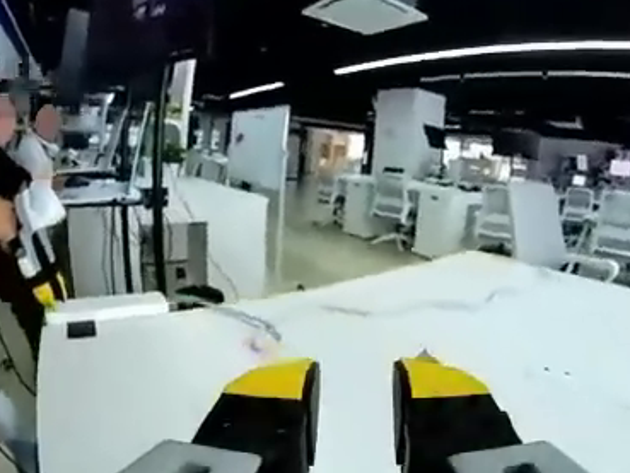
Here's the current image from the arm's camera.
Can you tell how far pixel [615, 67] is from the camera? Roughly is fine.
3.1 meters.

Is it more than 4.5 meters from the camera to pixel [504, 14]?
No.

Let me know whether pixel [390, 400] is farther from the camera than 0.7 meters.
No.

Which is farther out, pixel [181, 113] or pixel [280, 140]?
Pixel [181, 113].

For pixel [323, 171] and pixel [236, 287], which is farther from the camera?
Pixel [323, 171].

